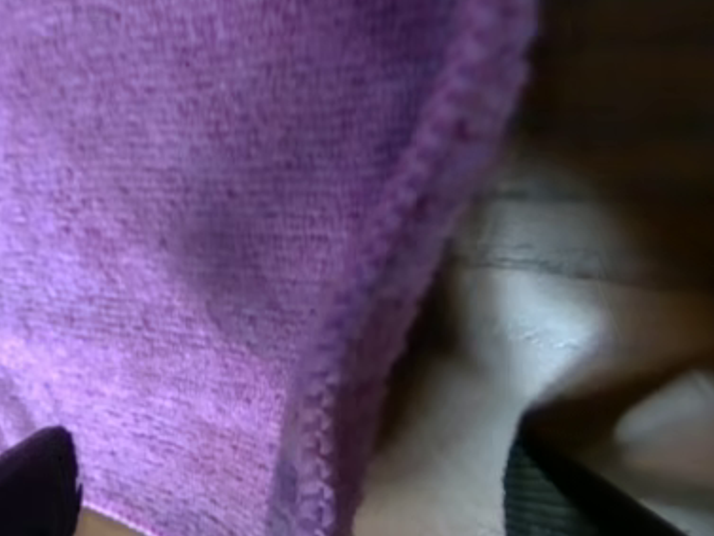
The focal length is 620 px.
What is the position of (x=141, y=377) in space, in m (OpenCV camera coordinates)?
(-0.046, 0.023, 0.126)

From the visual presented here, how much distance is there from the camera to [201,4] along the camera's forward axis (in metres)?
0.084

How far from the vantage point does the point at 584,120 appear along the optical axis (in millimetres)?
75

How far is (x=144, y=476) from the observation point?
145 mm

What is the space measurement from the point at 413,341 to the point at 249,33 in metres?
0.052

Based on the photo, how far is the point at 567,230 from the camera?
0.265ft

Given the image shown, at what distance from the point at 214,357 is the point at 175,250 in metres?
0.022

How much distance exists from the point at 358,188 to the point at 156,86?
0.037m

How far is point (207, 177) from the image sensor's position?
0.317 ft

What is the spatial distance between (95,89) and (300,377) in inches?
2.32

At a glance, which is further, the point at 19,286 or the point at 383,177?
the point at 19,286

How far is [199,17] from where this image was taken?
3.34 inches

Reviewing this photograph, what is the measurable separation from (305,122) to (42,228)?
0.216 ft

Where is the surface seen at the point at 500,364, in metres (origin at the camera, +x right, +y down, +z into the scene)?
(0.021, 0.014, 0.093)

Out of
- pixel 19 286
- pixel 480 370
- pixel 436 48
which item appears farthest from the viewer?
pixel 19 286

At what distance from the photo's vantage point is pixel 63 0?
0.094 m

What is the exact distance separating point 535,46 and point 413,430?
64 millimetres

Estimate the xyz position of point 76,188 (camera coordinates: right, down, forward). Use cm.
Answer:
(-5.3, -1.5, 11.0)

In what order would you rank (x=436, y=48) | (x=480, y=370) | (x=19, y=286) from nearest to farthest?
(x=436, y=48), (x=480, y=370), (x=19, y=286)

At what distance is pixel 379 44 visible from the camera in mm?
77

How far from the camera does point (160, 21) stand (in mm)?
88

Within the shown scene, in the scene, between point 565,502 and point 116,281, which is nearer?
point 565,502
